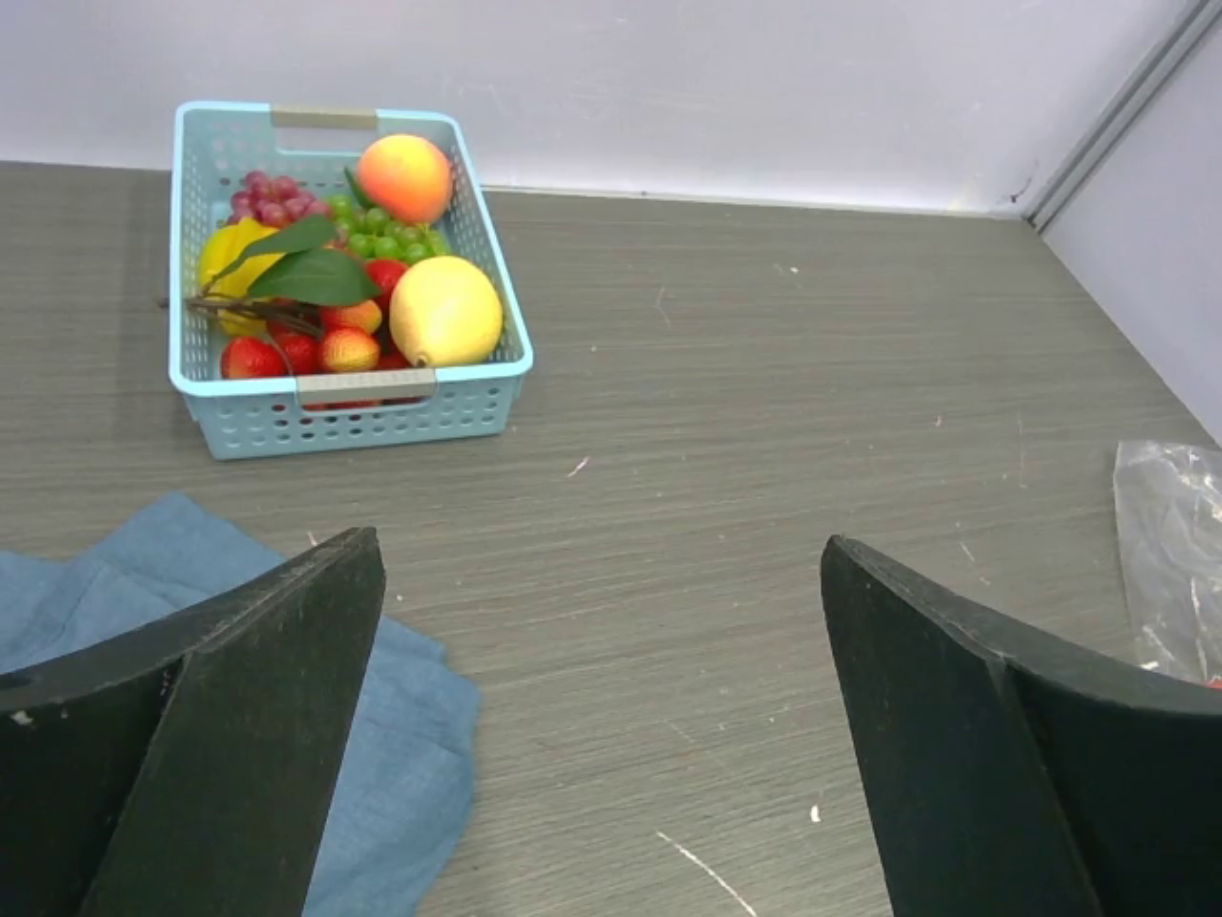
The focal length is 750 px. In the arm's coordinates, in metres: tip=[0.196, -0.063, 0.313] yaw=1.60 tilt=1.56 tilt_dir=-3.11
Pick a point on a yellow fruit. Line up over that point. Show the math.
Yellow fruit: pixel (443, 312)
Where the gripper would land: (469, 857)
Offset right in the picture ≈ -0.061 m
Offset up in the picture ≈ 0.288 m
Picture right, in the arm's axes = (cos(yaw), sin(yaw)) = (cos(1.60), sin(1.60)) = (-0.029, 1.000)
Picture up, in the arm's axes = (-sin(yaw), cos(yaw)) = (-1.000, -0.029)
Move = offset right × picture right + offset up × picture up = -0.061 × (-0.029, 1.000) + 0.288 × (-1.000, -0.029) = (-0.286, -0.069) m
New position = tip + move = (0.196, -0.063) + (-0.286, -0.069) = (-0.090, -0.132) m
Distance to move = √((-0.286)² + (-0.069)²) = 0.294 m
Lined up before the move (within 0.02 m)? 0.294 ≥ 0.02, so no
